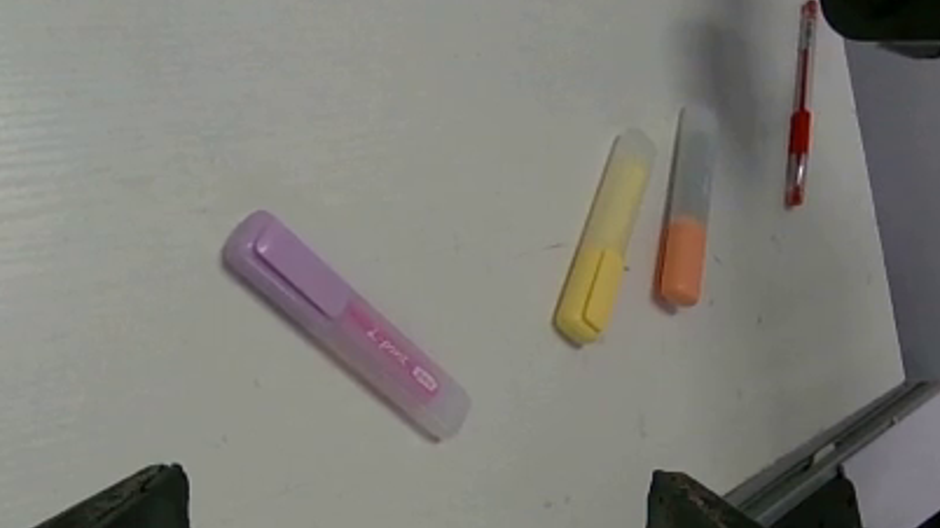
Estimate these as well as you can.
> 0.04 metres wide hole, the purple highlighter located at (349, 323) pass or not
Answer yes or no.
Yes.
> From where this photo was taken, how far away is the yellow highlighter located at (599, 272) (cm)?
43 centimetres.
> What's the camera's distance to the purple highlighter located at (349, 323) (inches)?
13 inches.
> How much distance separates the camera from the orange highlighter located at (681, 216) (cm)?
48 centimetres.
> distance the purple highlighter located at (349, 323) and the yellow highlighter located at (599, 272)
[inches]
6 inches.
